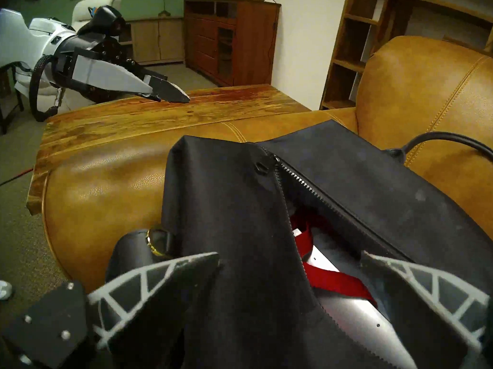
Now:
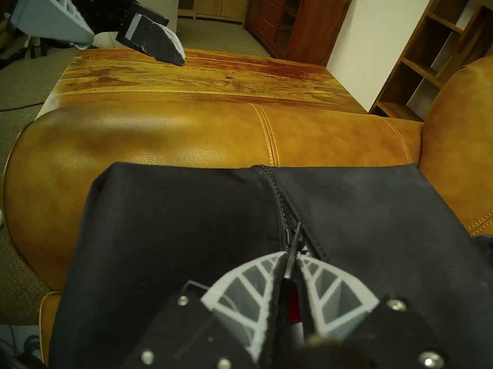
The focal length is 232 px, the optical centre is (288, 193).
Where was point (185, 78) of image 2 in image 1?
[153, 120]
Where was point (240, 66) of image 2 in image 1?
[197, 100]
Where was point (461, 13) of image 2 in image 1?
[375, 6]
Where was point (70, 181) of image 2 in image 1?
[110, 195]
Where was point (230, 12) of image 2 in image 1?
[169, 54]
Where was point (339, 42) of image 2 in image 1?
[277, 59]
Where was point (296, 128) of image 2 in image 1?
[260, 129]
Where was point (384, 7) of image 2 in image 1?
[308, 19]
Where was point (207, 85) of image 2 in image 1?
[174, 122]
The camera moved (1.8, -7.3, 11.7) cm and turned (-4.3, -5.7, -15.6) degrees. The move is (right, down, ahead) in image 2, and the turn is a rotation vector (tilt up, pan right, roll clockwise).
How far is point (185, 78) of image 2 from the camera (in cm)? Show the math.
In image 1: (153, 120)
Lens distortion: too large to triangulate
Depth ≈ 75.4 cm
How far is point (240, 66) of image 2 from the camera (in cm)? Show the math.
In image 1: (197, 100)
Lens distortion: too large to triangulate
Depth ≈ 92.6 cm
